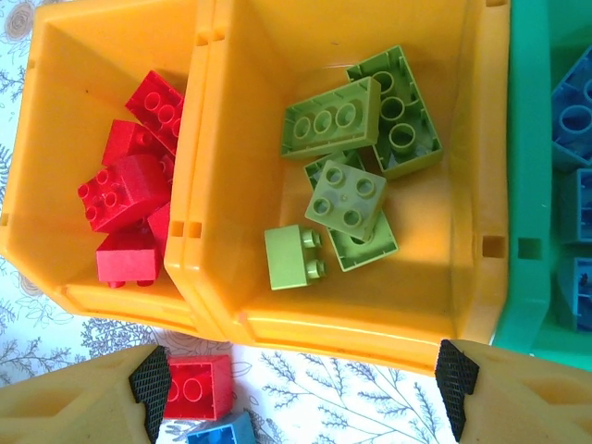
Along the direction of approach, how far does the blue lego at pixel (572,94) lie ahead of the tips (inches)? Approx. 4.0 inches
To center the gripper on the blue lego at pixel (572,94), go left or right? Right
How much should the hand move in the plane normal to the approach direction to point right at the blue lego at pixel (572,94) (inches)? Right 4.9 inches, up 2.2 inches
